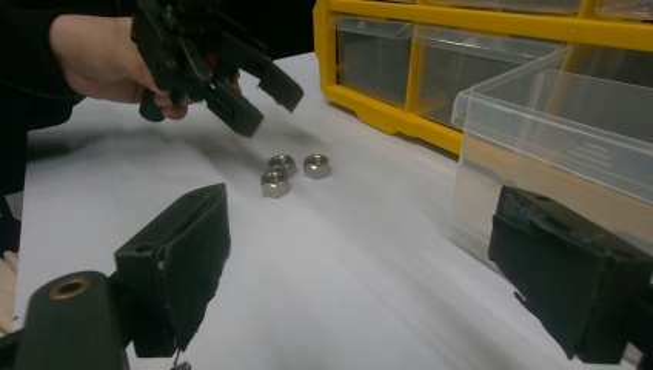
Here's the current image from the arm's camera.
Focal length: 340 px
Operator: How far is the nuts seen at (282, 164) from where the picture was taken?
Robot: About 29.2 cm.
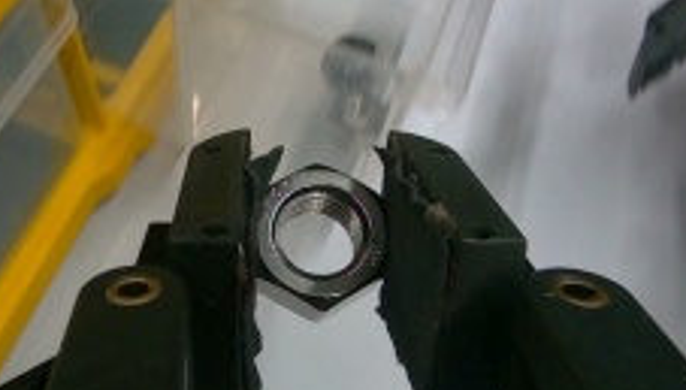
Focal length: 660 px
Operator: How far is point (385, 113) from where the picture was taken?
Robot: About 18.6 cm.
